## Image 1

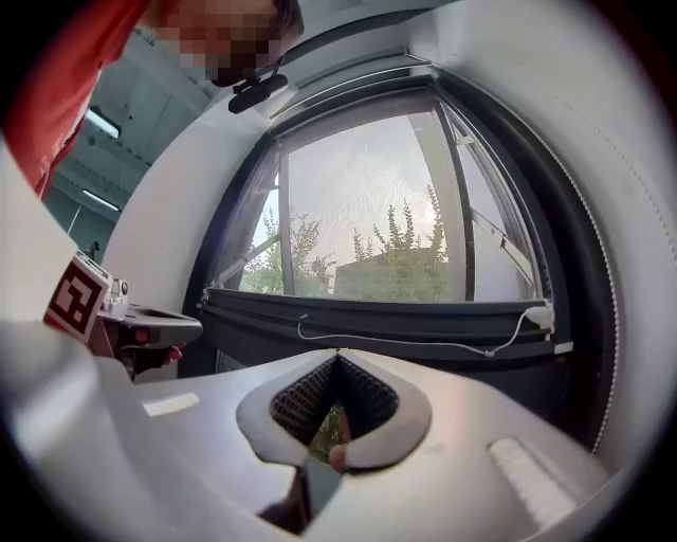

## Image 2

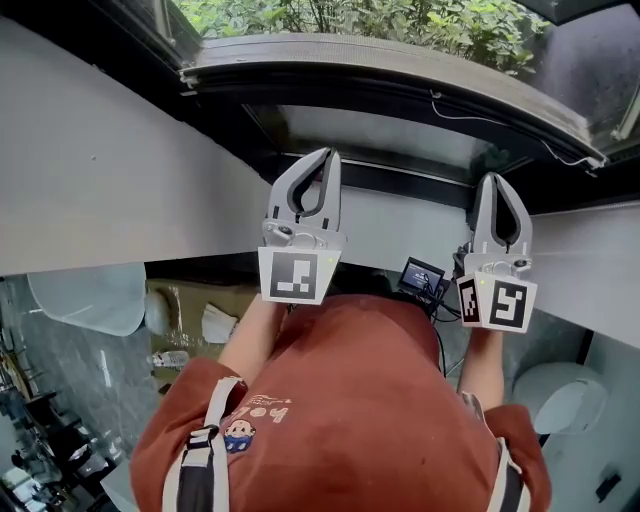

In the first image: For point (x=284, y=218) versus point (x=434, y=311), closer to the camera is point (x=434, y=311).
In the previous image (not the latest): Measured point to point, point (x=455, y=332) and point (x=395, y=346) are 6 cm apart.
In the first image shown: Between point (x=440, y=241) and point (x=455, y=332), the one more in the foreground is point (x=455, y=332).
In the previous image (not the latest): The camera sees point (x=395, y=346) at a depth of 15 cm.
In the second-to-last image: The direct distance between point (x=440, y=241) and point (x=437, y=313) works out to 41 cm.
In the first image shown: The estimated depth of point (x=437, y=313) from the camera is 14 cm.
